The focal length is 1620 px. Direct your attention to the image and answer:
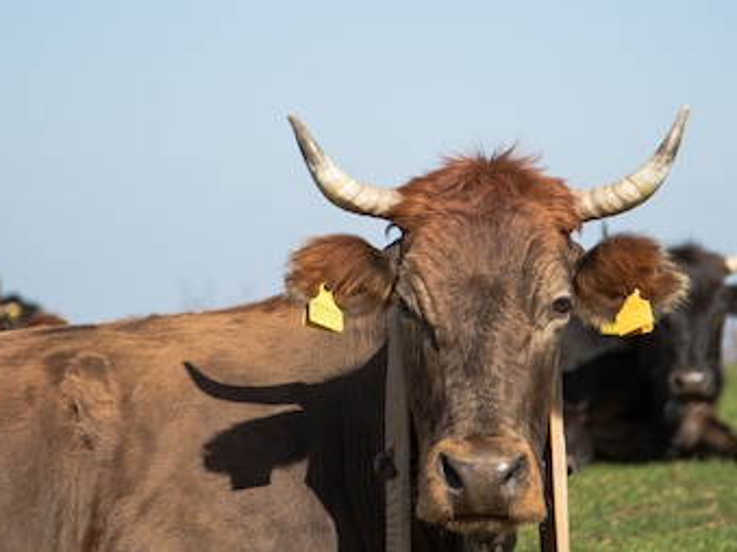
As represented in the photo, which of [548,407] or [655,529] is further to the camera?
[655,529]

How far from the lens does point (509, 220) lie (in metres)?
5.79

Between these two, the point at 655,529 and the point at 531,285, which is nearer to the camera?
the point at 531,285

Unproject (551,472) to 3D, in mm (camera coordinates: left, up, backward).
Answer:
(-678, -730, -6042)

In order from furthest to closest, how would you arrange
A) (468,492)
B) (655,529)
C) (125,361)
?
(655,529), (125,361), (468,492)

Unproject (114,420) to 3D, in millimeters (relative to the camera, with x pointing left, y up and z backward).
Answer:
(1011, -574, -6516)

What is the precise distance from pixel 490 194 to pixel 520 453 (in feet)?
3.50

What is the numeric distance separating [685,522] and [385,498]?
511 centimetres

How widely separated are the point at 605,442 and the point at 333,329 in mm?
8515

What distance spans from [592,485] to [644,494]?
661mm

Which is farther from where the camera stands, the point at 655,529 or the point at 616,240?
the point at 655,529

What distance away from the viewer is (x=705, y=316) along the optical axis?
1418cm

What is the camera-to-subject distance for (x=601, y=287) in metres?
5.99

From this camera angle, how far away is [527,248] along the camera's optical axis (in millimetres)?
5738

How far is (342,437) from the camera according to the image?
6309 millimetres

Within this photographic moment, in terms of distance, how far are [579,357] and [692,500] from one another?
3180mm

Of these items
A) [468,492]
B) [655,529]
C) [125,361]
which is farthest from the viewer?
[655,529]

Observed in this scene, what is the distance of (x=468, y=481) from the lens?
17.1ft

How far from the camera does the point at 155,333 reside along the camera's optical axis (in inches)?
276

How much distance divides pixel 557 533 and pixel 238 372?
58.5 inches

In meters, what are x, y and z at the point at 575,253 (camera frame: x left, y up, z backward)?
(-0.76, 0.08, -5.98)

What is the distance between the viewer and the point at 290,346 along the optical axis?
6.80 meters

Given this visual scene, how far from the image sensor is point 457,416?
5.41m
